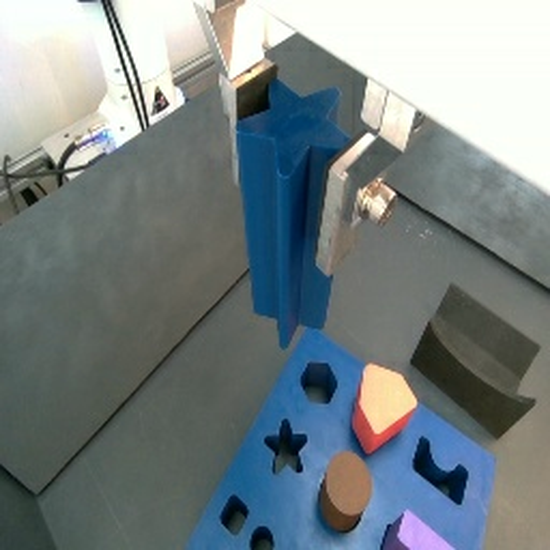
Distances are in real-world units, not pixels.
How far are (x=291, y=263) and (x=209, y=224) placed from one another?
374mm

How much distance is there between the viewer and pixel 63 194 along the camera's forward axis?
39.2cm

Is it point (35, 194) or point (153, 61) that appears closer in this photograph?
point (153, 61)

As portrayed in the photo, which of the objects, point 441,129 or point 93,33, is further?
point 441,129

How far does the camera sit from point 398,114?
95 mm

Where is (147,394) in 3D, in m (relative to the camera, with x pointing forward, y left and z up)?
(0.441, 0.160, -0.115)

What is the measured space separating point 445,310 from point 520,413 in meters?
0.14

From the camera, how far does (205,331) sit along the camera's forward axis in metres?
0.49

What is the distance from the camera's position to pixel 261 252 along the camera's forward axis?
0.15 metres

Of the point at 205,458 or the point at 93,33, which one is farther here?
the point at 93,33

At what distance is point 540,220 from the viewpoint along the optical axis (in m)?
0.52

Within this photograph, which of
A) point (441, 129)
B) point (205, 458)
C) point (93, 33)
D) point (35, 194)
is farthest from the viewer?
point (35, 194)

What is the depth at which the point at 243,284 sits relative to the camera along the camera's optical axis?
53.0 centimetres

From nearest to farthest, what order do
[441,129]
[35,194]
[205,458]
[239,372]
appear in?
[205,458]
[239,372]
[441,129]
[35,194]

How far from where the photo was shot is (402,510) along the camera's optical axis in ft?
1.07

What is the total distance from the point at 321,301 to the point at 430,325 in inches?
11.37

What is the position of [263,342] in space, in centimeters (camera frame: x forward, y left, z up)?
(47.8, 0.8, -6.9)

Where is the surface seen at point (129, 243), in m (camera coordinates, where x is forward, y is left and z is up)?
(0.436, 0.180, 0.033)

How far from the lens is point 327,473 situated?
0.30m

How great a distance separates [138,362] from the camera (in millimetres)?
440

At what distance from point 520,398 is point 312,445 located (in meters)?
0.23

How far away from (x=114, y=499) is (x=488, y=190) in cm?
63.9

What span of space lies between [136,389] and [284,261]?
0.38 meters
